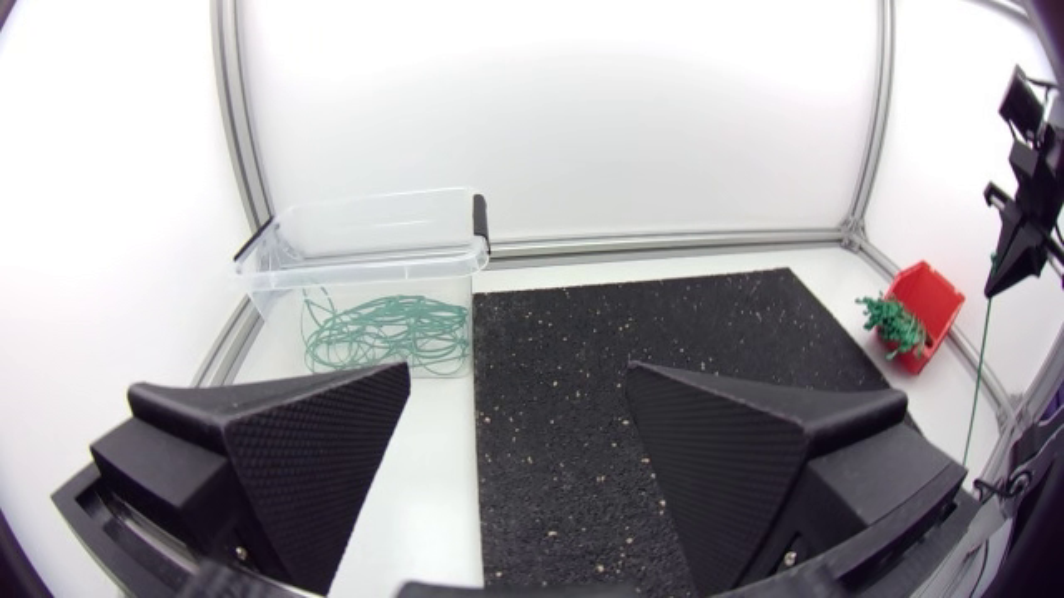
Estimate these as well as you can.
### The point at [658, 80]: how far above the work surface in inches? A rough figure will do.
Its height is 12 in.

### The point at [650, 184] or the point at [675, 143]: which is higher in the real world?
It's the point at [675, 143].

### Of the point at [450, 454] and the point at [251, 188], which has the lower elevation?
It's the point at [450, 454].

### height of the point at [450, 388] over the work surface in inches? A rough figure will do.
It's 0 in up.

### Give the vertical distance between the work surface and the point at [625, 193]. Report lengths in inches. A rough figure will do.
Its height is 4 in.

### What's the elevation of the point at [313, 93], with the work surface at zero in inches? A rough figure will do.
Its height is 12 in.

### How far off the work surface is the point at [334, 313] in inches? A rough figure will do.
Its height is 4 in.

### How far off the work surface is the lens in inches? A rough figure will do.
The camera is at 14 in.

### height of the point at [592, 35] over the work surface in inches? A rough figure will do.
It's 15 in up.

